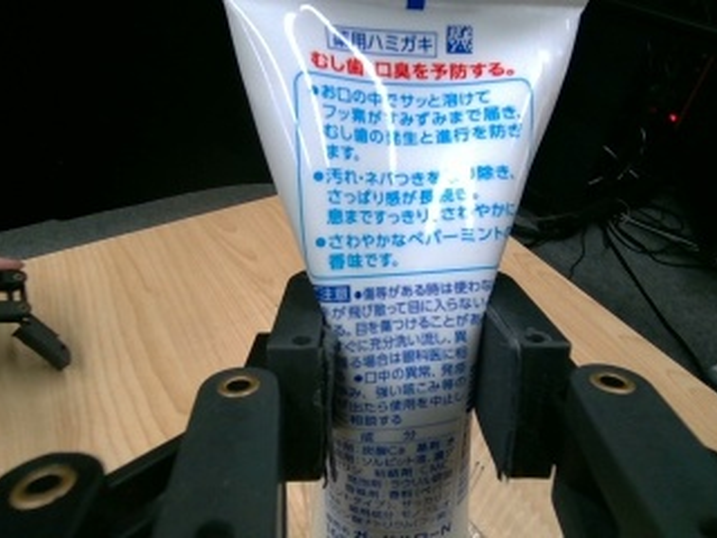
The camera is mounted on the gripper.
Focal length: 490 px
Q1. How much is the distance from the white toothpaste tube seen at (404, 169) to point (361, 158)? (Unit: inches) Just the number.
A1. 0.3

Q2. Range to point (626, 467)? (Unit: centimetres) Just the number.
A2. 5.4

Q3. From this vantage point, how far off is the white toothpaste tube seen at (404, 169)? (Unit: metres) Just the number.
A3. 0.074

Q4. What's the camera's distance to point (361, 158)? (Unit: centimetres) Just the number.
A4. 7.3

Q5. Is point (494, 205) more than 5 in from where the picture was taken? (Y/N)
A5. N

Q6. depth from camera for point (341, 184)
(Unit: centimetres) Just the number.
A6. 7.4

